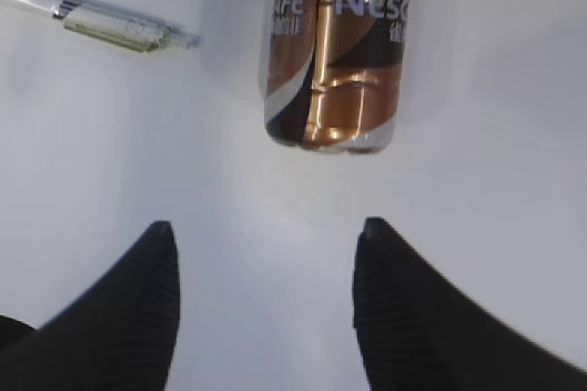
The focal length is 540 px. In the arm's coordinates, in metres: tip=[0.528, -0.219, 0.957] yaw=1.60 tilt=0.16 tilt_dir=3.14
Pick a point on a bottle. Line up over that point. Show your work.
Bottle: at (340, 11)
Going straight down, the gripper lands at: (256, 89)
Error right in the picture: about 0.032 m
Error up in the picture: about 0.042 m
Picture right, in the arm's axes = (cos(yaw), sin(yaw)) = (cos(1.60), sin(1.60)) = (-0.029, 1.000)
Picture up, in the arm's axes = (-sin(yaw), cos(yaw)) = (-1.000, -0.029)
Move = error right * picture right + error up * picture up = 0.032 * (-0.029, 1.000) + 0.042 * (-1.000, -0.029) = (-0.043, 0.031) m
New position = tip + move = (0.528, -0.219) + (-0.043, 0.031) = (0.485, -0.188) m
Length of the move = sqrt((-0.043)^2 + 0.031^2) = 0.053 m
Lined up to begin with (within 0.02 m)? 0.053 >= 0.02, so no
